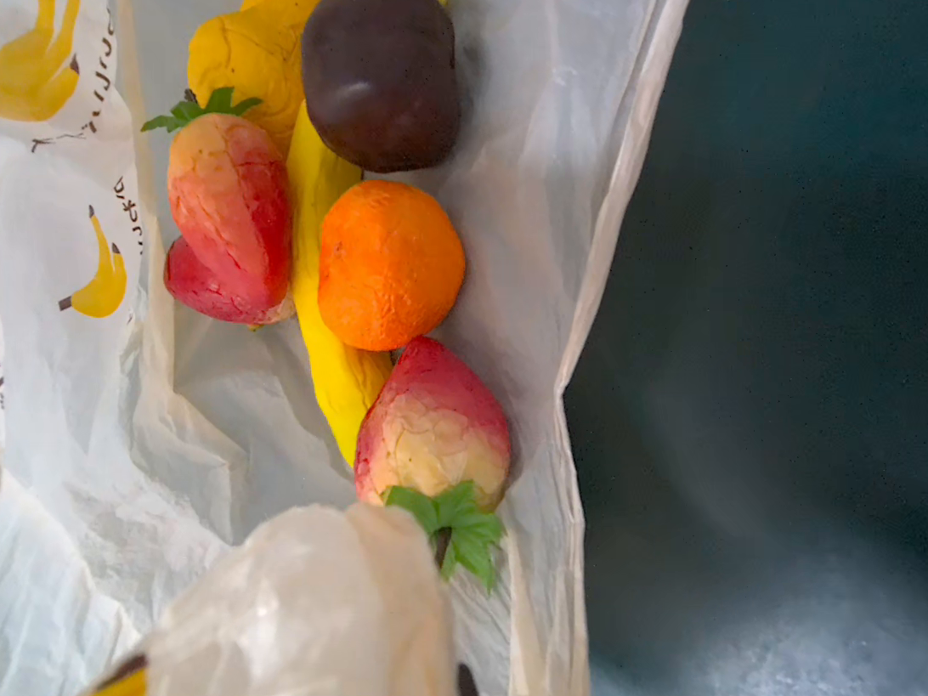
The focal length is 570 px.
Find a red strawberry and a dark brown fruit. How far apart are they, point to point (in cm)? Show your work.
Red strawberry: pixel (229, 206), depth ≈ 22.1 cm
Dark brown fruit: pixel (380, 73), depth ≈ 18.2 cm
Difference in the image plane ≈ 6.9 cm
Depth difference = 22.1 − 18.2 = 3.9 cm
Distance = √(difference in the image plane² + depth difference²) = √(6.9² + 3.9²) = 7.9 cm
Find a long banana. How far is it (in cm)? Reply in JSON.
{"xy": [338, 371], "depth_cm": 21.6}
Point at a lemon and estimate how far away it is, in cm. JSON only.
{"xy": [247, 55], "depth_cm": 24.7}
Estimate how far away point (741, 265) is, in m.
0.146
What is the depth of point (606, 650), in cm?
16.9
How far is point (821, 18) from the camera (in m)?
0.136
